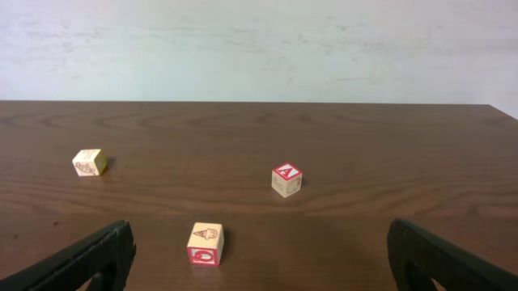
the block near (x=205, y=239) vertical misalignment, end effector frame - Down by 0.123 m.
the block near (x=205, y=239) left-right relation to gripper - Left.
